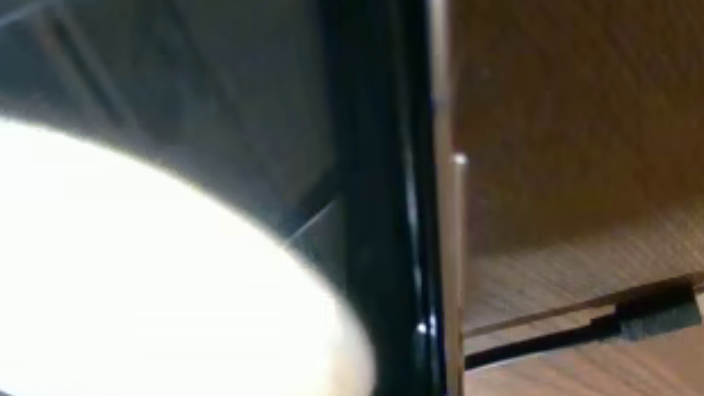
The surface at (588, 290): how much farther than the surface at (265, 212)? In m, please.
0.083
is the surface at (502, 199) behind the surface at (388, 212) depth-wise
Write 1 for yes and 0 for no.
1
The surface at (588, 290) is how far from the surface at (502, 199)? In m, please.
0.059
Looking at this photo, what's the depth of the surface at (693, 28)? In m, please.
0.088
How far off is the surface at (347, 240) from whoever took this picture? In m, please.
0.086
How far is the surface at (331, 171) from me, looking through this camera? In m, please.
0.080
